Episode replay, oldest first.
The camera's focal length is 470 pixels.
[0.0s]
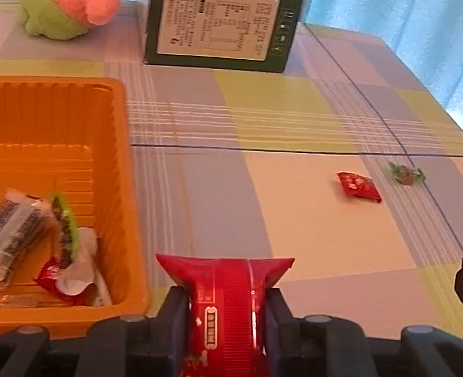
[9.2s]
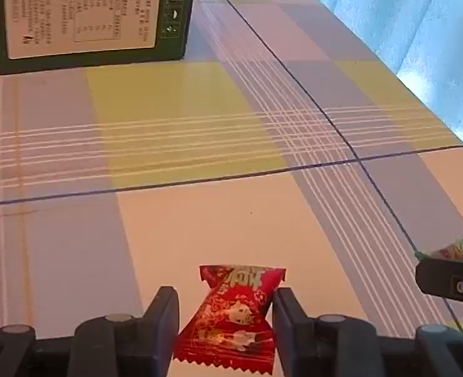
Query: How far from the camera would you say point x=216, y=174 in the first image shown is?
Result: Approximately 48 cm.
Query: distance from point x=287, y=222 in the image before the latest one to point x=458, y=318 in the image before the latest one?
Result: The distance is about 19 cm.
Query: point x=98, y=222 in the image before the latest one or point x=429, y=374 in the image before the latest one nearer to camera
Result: Point x=429, y=374 in the image before the latest one, by the look of it.
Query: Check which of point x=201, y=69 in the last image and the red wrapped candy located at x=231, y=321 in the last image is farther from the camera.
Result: I'd go with point x=201, y=69 in the last image.
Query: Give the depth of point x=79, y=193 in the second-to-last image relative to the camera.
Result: Around 41 cm.
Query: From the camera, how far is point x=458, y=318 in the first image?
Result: Close to 39 cm.
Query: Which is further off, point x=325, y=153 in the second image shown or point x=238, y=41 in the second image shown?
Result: The farther one is point x=238, y=41 in the second image shown.
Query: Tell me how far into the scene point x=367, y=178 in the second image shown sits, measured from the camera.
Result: It's roughly 42 cm from the lens.
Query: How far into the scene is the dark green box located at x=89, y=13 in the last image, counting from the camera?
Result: 42 cm or so.
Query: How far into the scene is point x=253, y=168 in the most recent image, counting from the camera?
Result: About 40 cm from the camera.
